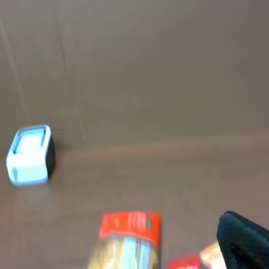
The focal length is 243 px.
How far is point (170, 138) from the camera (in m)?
0.621
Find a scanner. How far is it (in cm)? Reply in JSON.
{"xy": [29, 155], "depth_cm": 52.7}
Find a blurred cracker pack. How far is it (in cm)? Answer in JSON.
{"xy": [128, 238], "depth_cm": 29.5}
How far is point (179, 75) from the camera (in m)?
0.560
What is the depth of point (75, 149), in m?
0.667
